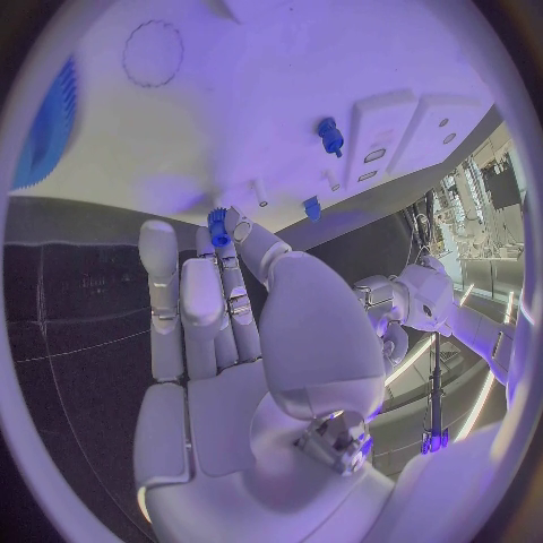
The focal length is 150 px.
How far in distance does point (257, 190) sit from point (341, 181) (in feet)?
0.382

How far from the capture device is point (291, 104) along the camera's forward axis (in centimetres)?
6.7

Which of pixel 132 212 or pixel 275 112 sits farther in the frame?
pixel 132 212

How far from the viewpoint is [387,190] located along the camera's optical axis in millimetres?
236

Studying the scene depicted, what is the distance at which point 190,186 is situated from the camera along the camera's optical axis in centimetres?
10.4

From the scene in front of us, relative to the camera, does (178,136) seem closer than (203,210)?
Yes

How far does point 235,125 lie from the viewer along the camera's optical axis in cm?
7.1

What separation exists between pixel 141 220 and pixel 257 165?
0.113 metres

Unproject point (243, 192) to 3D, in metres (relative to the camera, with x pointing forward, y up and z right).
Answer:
(0.140, 0.061, -0.021)

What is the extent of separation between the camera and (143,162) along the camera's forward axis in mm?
65

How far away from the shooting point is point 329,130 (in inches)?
3.24

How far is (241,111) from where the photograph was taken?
0.065m

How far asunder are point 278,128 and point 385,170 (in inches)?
6.33

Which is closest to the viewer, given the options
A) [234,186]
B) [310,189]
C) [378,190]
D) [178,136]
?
[178,136]

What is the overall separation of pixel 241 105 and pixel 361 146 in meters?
0.103

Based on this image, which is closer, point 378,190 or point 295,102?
point 295,102

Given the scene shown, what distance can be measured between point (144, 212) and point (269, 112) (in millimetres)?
117

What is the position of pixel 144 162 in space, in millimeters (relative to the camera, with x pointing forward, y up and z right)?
(65, 52, -73)

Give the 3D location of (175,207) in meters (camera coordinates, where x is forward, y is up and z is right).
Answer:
(0.119, 0.046, -0.081)

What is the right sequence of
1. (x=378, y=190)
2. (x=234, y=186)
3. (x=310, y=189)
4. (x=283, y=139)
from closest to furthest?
(x=283, y=139) < (x=234, y=186) < (x=310, y=189) < (x=378, y=190)

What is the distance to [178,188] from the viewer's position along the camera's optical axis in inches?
3.93

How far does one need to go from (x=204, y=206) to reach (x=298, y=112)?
105mm

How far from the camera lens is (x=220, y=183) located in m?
0.115
